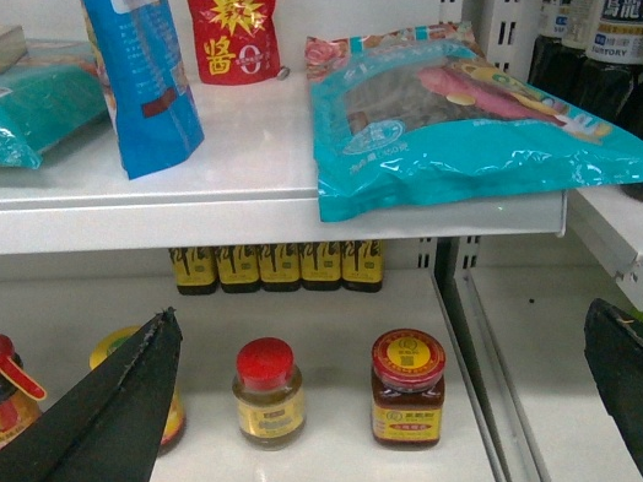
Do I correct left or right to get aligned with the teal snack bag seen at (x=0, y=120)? Left.
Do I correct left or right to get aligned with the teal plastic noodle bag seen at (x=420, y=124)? Right.
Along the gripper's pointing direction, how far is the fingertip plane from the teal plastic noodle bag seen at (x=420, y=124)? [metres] ~0.233 metres.
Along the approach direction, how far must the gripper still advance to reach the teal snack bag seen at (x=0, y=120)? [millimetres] ~234 millimetres.
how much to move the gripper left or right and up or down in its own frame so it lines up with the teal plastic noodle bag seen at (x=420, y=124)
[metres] Right by 0.049 metres, down by 0.039 metres.
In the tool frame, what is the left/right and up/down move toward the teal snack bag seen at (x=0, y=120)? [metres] Left by 0.224 metres, down by 0.035 metres.
